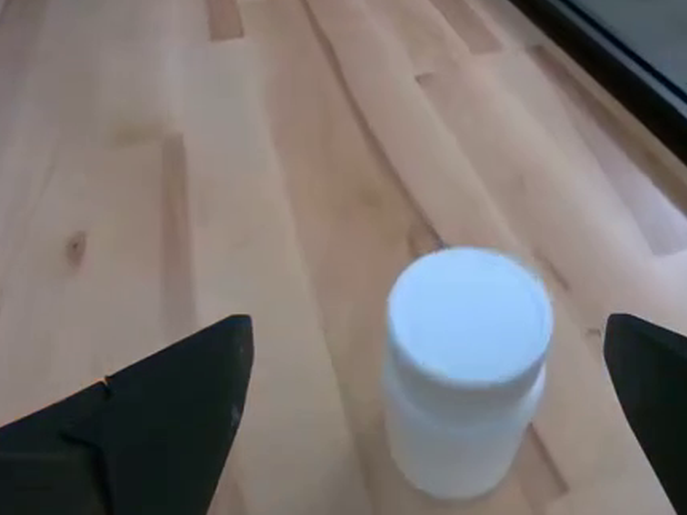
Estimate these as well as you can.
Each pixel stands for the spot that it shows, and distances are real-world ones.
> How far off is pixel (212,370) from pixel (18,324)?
6.2 inches
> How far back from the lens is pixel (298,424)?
6.7 inches
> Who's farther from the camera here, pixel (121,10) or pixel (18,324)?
Pixel (121,10)
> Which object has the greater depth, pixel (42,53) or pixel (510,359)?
Pixel (42,53)
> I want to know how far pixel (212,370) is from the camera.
3.5 inches
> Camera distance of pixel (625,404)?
3.8 inches
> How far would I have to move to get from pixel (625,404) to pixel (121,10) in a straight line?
16.5 inches
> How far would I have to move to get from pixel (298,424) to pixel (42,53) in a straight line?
12.6 inches
